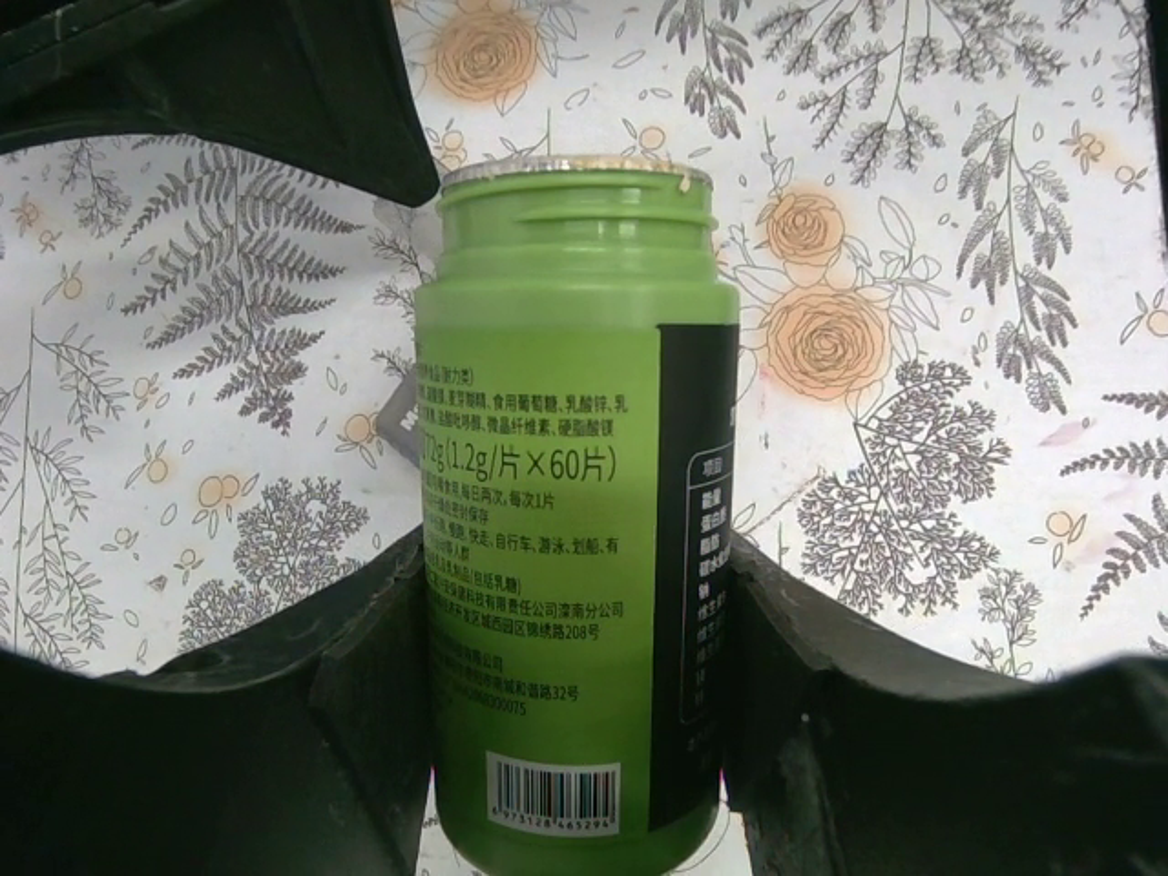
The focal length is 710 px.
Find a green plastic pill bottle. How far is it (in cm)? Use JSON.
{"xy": [564, 329], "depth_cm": 8.8}
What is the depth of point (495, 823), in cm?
10.1
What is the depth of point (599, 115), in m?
0.27
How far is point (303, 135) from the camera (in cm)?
18.8
